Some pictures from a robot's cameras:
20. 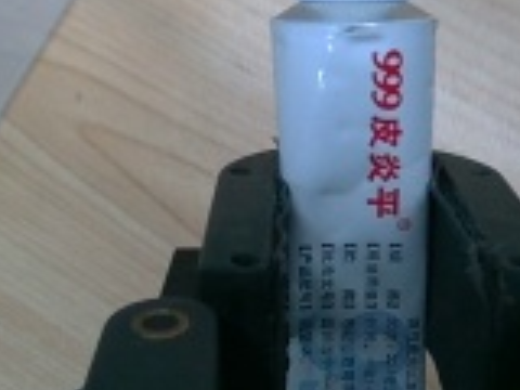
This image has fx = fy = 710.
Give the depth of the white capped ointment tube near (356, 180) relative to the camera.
The white capped ointment tube near (356, 180) is at a depth of 90 mm.
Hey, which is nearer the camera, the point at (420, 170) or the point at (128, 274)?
Of the point at (420, 170) and the point at (128, 274), the one in front from the camera's view is the point at (420, 170).
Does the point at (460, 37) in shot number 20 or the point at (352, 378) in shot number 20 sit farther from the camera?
For the point at (460, 37) in shot number 20 versus the point at (352, 378) in shot number 20, the deeper object is the point at (460, 37) in shot number 20.
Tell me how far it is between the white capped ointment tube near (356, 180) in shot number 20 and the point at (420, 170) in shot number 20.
The actual distance between the white capped ointment tube near (356, 180) in shot number 20 and the point at (420, 170) in shot number 20 is close to 9 mm.
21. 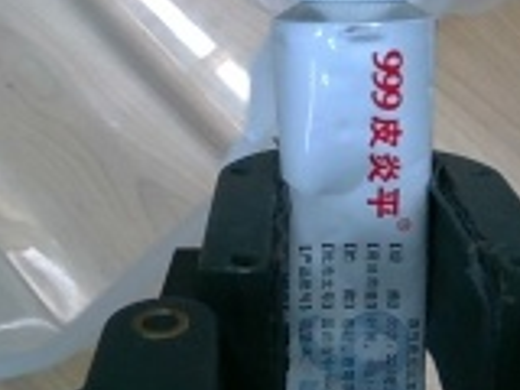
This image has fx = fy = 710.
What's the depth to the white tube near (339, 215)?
The z-distance from the camera to the white tube near (339, 215) is 91 mm.
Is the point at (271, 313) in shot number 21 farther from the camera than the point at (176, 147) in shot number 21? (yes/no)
no
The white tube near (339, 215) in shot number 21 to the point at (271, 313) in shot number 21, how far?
The distance separating the white tube near (339, 215) in shot number 21 and the point at (271, 313) in shot number 21 is roughly 19 mm.
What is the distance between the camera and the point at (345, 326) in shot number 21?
Seen from the camera, the point at (345, 326) in shot number 21 lies at a depth of 93 mm.
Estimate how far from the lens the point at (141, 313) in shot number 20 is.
The z-distance from the camera to the point at (141, 313) in shot number 20 is 75 mm.
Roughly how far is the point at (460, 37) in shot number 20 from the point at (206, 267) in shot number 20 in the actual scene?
The point at (460, 37) in shot number 20 and the point at (206, 267) in shot number 20 are 121 mm apart.
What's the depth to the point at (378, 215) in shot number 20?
The distance from the camera to the point at (378, 215) in shot number 20 comes out to 91 mm.
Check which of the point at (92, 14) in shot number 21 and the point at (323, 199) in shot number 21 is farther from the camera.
Measured from the camera, the farther of the point at (92, 14) in shot number 21 and the point at (323, 199) in shot number 21 is the point at (92, 14) in shot number 21.
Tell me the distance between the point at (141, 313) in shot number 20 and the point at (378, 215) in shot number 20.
Measured point to point, the point at (141, 313) in shot number 20 and the point at (378, 215) in shot number 20 are 33 mm apart.
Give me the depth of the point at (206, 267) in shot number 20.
In camera coordinates, the point at (206, 267) in shot number 20 has a depth of 76 mm.
